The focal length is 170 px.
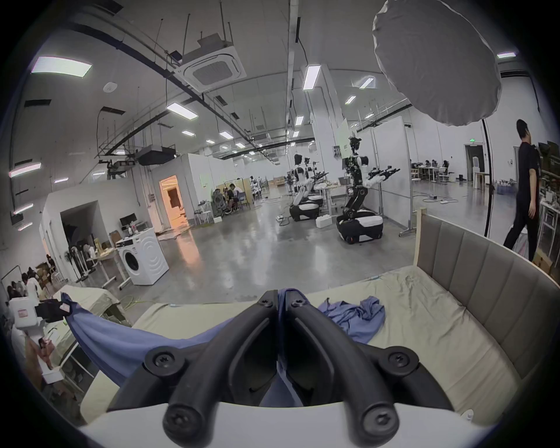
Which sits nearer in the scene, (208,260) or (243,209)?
(208,260)

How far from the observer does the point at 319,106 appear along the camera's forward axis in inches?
191.07

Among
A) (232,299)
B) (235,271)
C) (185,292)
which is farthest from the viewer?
(235,271)

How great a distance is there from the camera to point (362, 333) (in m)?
0.531

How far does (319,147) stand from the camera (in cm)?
537.0

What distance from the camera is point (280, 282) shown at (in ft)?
6.017

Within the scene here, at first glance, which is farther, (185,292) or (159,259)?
(159,259)

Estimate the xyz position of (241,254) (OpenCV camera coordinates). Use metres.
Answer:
(-0.662, 0.520, 2.823)

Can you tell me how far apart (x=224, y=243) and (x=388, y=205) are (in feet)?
11.398

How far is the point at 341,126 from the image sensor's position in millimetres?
3158

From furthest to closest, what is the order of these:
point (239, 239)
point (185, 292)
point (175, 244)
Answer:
1. point (175, 244)
2. point (239, 239)
3. point (185, 292)

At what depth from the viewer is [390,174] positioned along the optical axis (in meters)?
1.900

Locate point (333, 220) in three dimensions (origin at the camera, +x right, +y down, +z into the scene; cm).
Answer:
(113.9, -7.4, 339.1)

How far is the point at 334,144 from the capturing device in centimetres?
516.0

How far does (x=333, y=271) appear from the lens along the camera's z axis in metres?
1.790

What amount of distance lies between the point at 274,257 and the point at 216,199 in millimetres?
4900

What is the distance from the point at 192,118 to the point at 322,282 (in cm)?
510.7

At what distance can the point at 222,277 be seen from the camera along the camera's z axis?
2176 millimetres

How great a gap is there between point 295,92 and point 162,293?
7.437 meters

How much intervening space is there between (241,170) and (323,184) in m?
4.944

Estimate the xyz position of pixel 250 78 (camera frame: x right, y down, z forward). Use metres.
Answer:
(-1.097, -5.362, 4.511)

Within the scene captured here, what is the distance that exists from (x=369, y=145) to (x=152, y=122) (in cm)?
551.7

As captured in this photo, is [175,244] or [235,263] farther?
[175,244]
